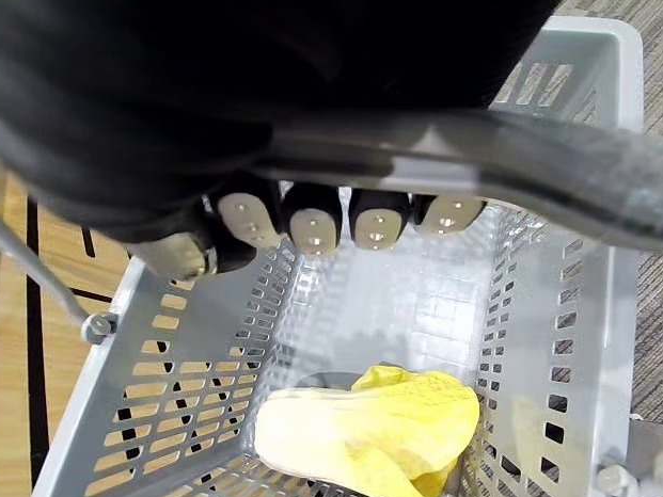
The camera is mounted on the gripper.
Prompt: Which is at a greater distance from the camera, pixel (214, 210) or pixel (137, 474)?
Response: I'd go with pixel (137, 474).

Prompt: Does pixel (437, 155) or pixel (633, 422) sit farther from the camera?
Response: Pixel (633, 422), I'd say.

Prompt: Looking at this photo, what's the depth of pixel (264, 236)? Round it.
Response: Pixel (264, 236) sits about 9 cm away.

